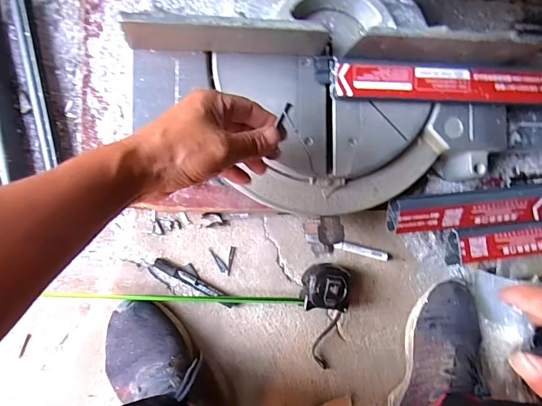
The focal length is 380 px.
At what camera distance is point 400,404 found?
1.857 feet

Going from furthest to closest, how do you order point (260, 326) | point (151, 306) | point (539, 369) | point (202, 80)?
point (260, 326) > point (151, 306) > point (202, 80) > point (539, 369)

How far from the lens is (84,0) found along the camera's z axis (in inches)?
19.78

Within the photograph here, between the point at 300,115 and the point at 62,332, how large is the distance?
0.436m

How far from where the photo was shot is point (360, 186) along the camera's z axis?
1.632 ft

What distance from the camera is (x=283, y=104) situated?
1.533 feet

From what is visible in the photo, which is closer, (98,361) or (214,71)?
(214,71)

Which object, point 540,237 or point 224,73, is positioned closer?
point 224,73

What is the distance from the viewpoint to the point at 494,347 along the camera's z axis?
581 mm

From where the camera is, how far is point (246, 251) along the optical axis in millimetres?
561

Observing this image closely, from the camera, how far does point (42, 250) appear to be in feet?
0.754

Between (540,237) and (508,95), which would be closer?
(508,95)

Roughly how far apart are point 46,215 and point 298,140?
30.3cm

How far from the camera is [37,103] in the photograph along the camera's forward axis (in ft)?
1.627

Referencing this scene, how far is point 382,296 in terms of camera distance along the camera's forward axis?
23.63 inches

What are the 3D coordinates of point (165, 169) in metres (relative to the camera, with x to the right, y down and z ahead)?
(-0.081, -0.025, 0.287)

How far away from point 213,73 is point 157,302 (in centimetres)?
31.7

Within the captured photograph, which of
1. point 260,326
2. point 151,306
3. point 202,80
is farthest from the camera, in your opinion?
point 260,326

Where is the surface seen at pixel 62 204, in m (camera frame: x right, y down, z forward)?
(-0.131, 0.001, 0.235)

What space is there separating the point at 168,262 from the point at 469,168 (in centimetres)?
42.9

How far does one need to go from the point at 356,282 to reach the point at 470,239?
170 mm

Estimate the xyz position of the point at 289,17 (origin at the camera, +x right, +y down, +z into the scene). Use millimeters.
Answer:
(21, -215, 438)

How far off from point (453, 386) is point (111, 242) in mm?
500
